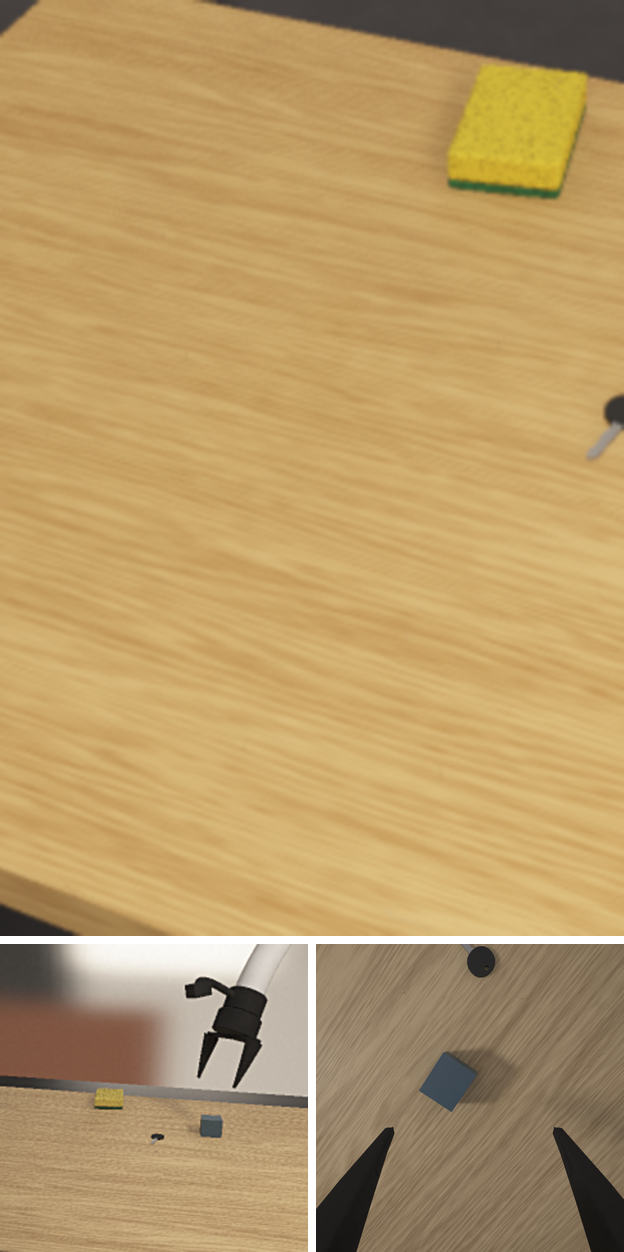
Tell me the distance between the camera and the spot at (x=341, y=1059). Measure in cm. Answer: 24.6 cm
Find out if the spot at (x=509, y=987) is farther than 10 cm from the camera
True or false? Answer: true
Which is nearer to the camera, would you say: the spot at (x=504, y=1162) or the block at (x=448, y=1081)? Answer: the block at (x=448, y=1081)
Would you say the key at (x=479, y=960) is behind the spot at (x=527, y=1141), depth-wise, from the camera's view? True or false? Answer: false
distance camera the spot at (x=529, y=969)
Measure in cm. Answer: 22.6 cm
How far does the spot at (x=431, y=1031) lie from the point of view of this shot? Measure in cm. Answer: 23.8 cm
